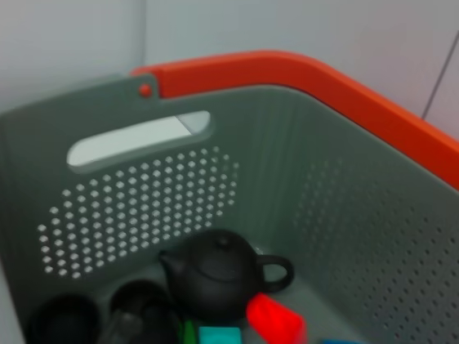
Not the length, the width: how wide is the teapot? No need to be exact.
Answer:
Around 8 cm
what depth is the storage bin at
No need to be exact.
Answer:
Around 39 cm
